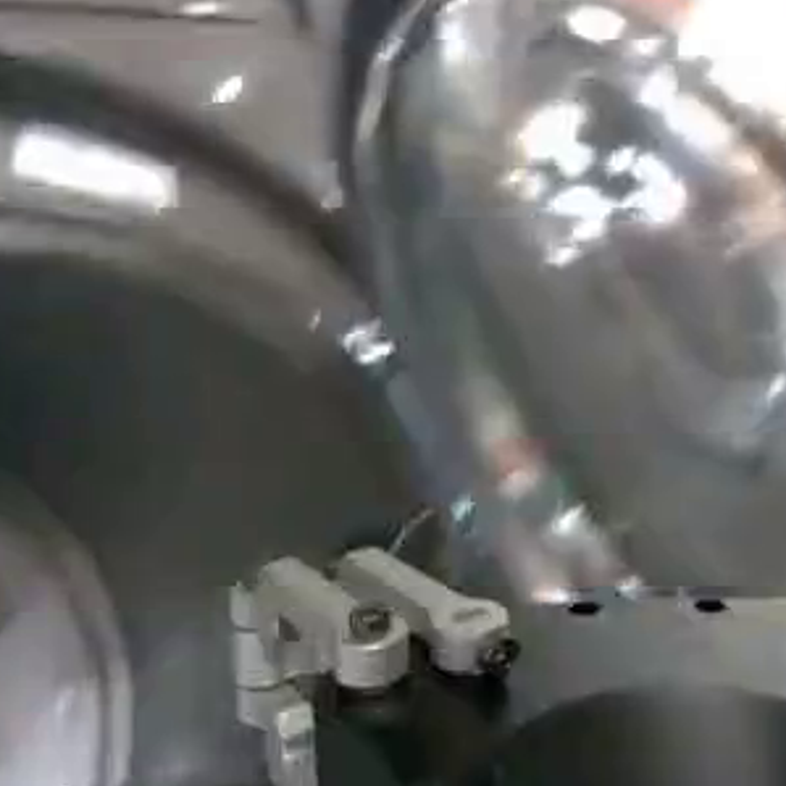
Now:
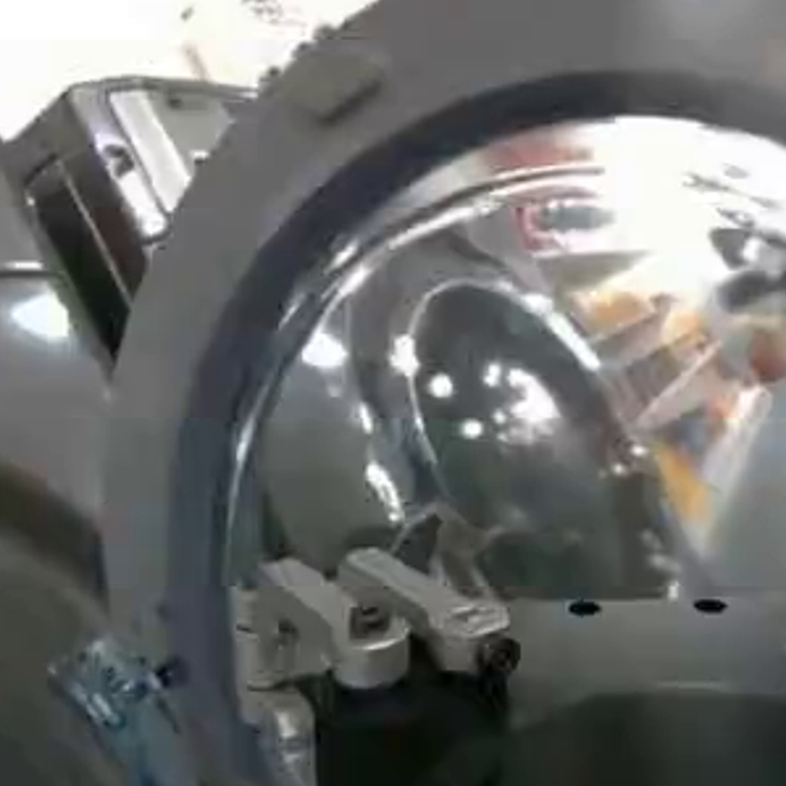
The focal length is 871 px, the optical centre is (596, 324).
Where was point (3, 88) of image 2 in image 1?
out of view
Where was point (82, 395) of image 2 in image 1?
[326, 131]
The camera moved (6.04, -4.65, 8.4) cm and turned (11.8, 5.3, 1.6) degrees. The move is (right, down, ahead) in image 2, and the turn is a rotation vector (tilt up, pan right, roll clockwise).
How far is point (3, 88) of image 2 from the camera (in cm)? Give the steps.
Same point in image 1: out of view, so can't triangulate
Depth by eye ≈ 147.7 cm
